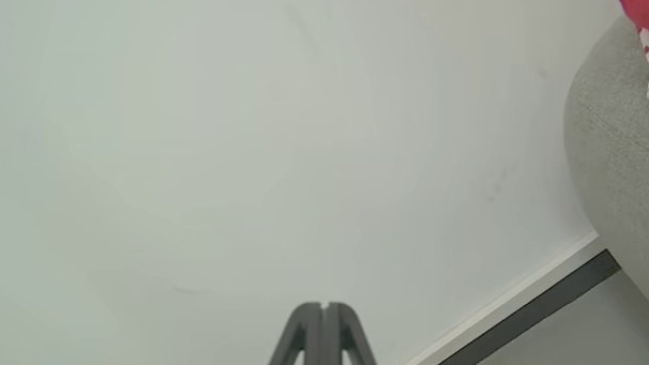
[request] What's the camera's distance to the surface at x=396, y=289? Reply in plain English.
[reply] The scene depth at the surface at x=396, y=289 is 65.1 cm.
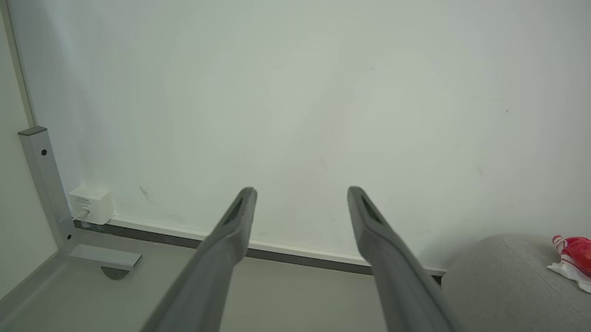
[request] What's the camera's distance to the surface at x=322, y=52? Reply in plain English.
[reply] The scene depth at the surface at x=322, y=52 is 47.2 cm.
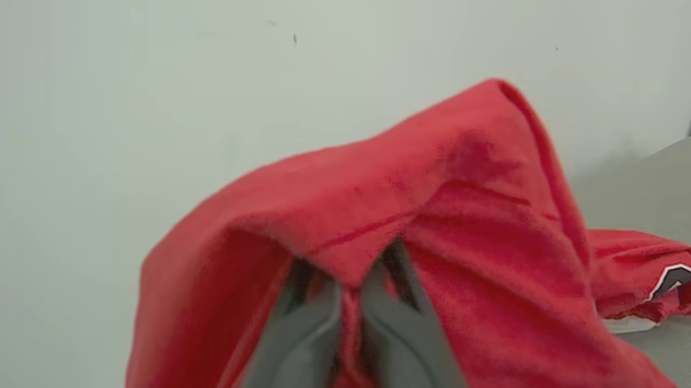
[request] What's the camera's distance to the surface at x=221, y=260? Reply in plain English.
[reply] The scene depth at the surface at x=221, y=260 is 9.9 cm.
